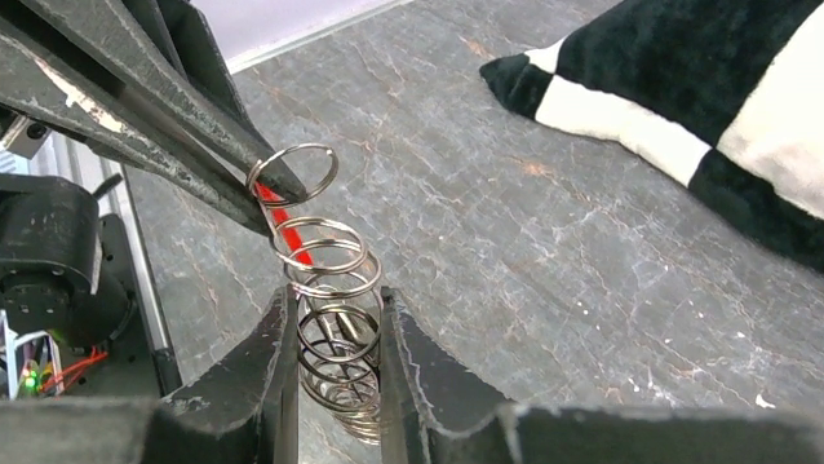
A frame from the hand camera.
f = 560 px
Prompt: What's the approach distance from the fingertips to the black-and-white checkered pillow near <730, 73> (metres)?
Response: 0.235 m

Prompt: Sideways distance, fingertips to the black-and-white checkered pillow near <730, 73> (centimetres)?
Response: Right: 25.4 cm

